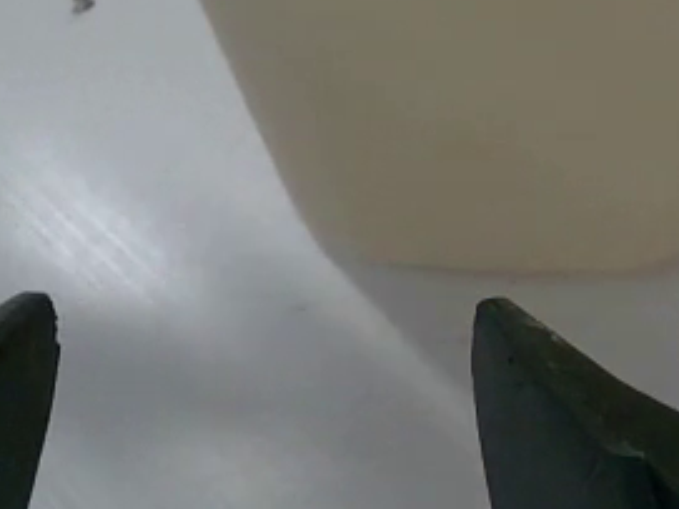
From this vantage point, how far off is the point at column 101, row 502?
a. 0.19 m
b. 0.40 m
b.
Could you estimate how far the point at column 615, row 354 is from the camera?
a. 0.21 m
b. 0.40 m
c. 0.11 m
b.
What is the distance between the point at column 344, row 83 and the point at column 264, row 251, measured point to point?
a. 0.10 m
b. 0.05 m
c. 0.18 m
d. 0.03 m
c.
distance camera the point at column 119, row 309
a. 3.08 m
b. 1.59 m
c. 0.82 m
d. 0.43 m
d.
